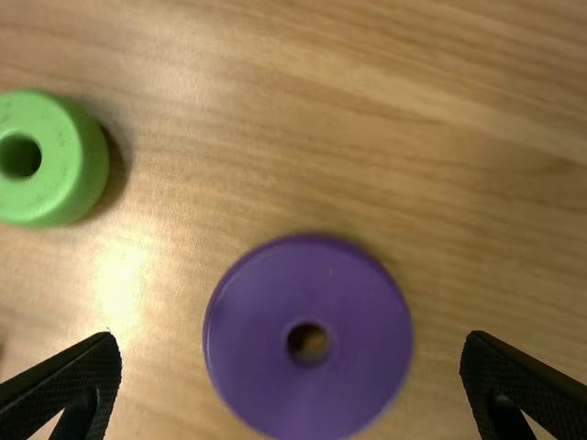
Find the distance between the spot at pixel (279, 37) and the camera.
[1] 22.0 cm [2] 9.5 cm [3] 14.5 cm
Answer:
3
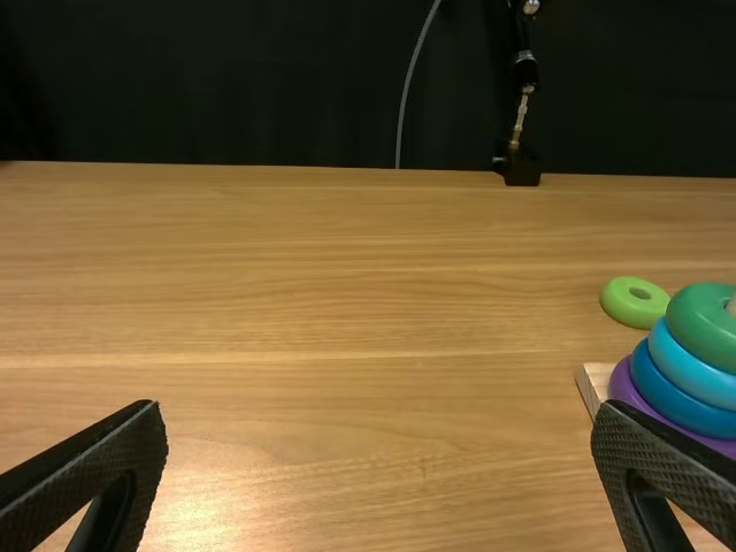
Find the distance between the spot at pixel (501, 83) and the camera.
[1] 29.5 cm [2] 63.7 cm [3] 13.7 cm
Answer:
2
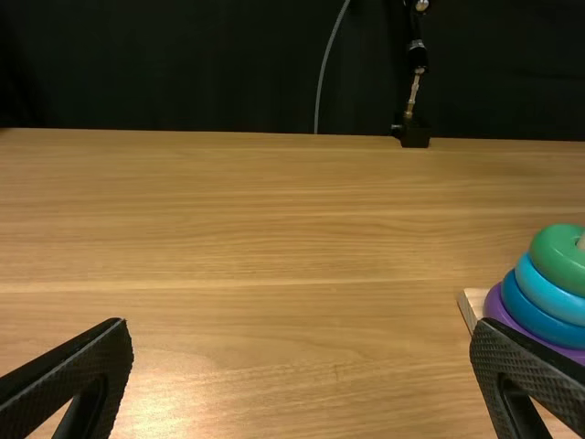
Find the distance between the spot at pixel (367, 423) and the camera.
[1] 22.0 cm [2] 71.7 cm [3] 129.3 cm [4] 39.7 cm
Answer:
1
